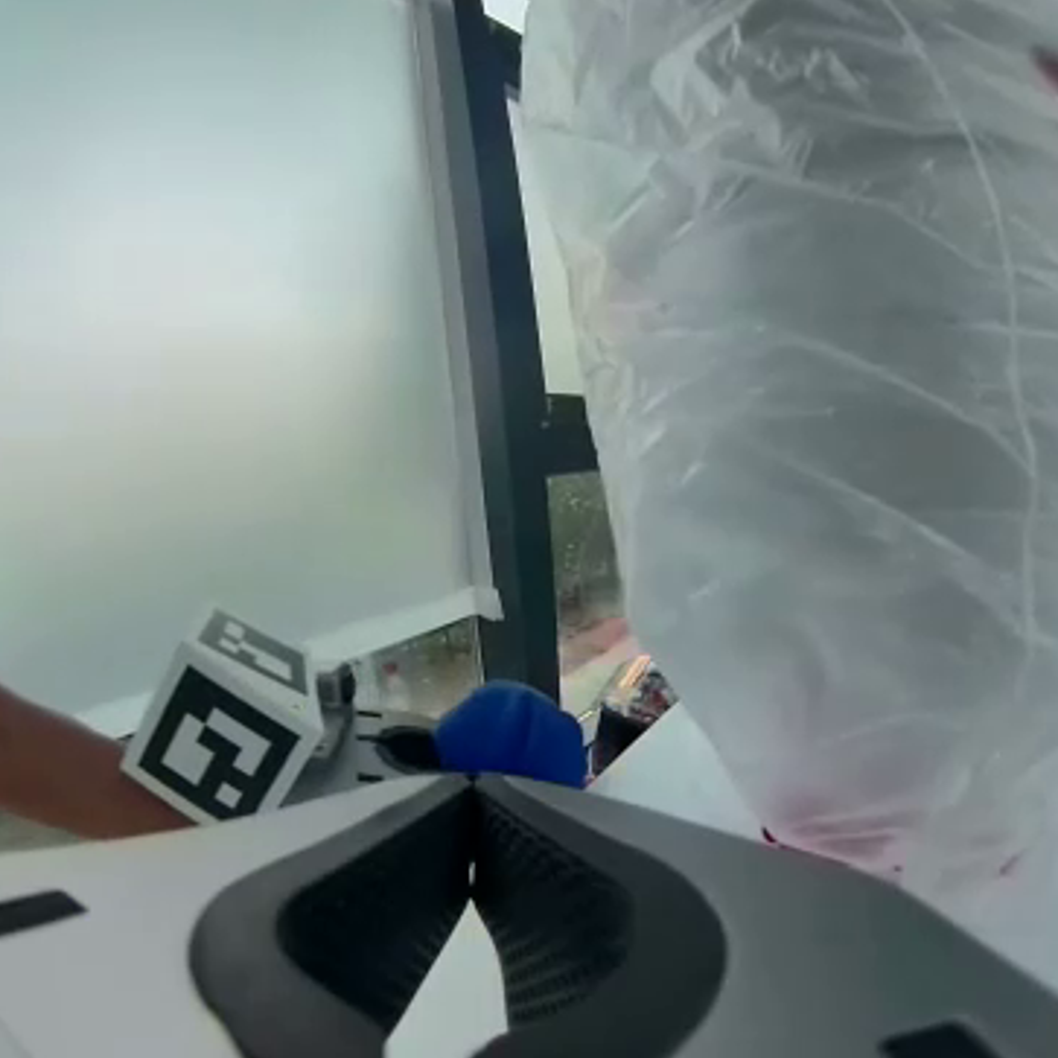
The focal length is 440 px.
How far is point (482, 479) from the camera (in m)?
0.67
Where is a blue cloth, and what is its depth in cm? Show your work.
Pixel: (508, 730)
Edges: (442, 722), (581, 739)
Span in the image = sqrt((581 - 442)^2 + (739 - 722)^2) = 140 px
Physical span ≈ 7.9 cm
Depth = focal length * physical span / span in the image = 440 * 7.9 / 140 = 24.8 cm
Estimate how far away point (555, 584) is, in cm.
69.9
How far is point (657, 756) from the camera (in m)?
0.23
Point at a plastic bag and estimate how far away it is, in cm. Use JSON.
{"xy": [846, 502], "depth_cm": 6.9}
